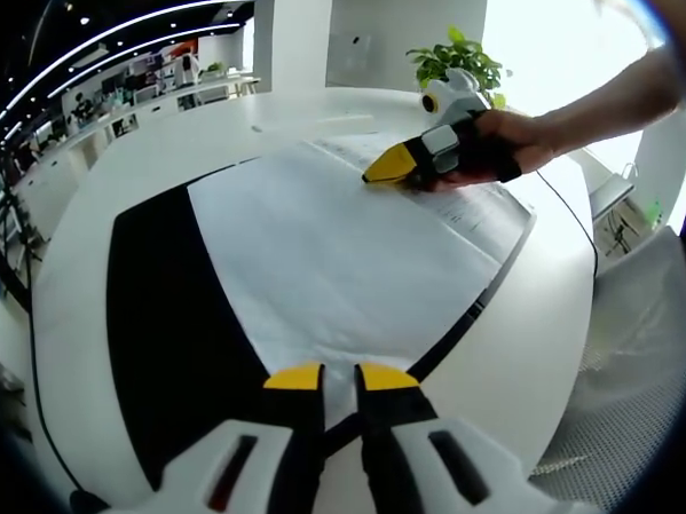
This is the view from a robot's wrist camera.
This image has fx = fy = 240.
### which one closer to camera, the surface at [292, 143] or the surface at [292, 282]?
surface at [292, 282]

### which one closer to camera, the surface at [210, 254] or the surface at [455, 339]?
surface at [455, 339]

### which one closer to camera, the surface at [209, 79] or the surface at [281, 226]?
surface at [281, 226]

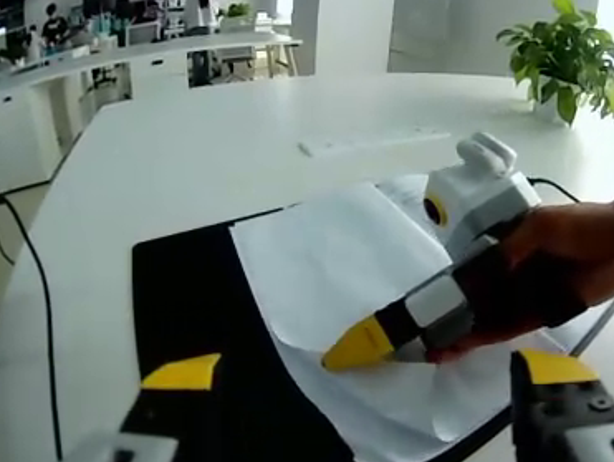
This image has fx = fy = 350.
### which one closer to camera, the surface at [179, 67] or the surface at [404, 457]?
surface at [404, 457]

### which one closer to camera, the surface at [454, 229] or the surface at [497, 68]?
surface at [454, 229]

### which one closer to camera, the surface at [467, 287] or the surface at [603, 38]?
surface at [467, 287]

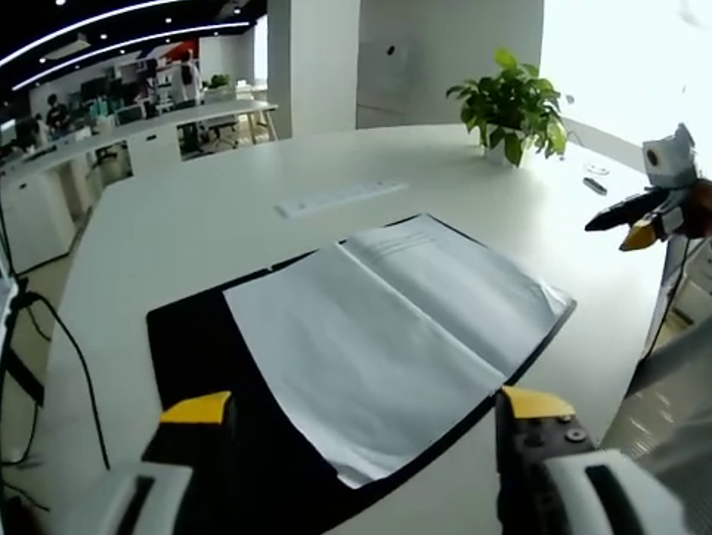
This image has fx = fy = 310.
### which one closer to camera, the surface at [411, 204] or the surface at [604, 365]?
surface at [604, 365]

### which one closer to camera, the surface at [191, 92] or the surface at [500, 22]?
surface at [500, 22]

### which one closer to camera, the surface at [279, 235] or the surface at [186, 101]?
surface at [279, 235]

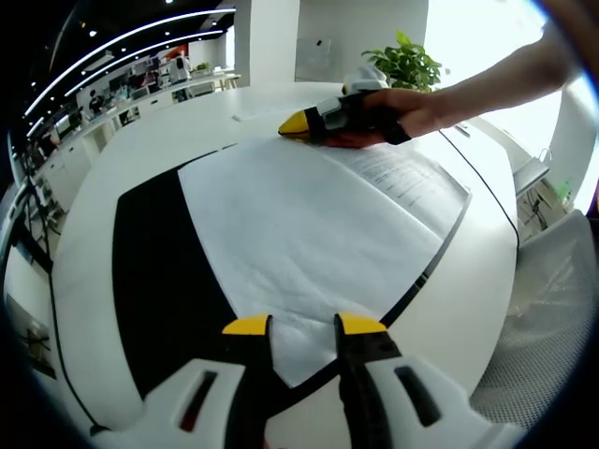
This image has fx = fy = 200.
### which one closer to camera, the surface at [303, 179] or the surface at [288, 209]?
surface at [288, 209]

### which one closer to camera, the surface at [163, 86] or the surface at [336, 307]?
surface at [336, 307]

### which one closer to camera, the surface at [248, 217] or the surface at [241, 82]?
surface at [248, 217]

